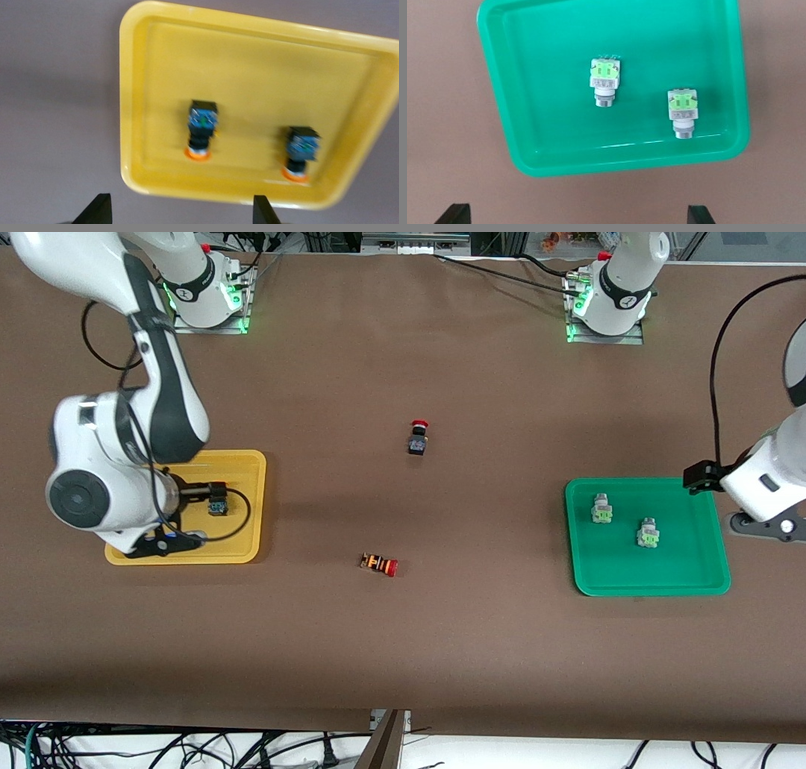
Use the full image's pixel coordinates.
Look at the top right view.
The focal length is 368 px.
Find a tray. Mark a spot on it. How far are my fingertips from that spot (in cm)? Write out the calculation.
Where the fingertips would meet: at (580, 213), depth ≈ 16.4 cm
Tray: at (535, 118), depth ≈ 54.7 cm
Ahead = object depth − fingertip depth = 54.7 − 16.4 = 38.3 cm
Right of the fingertips ≈ -9.2 cm
Down from the fingertips ≈ 0.3 cm
Total distance = √(ahead² + right² + down²) = √(38.3² + (-9.2)² + 0.3²) = 39.4 cm
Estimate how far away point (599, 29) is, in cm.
49.7
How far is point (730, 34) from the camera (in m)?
0.453
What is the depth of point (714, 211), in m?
0.550
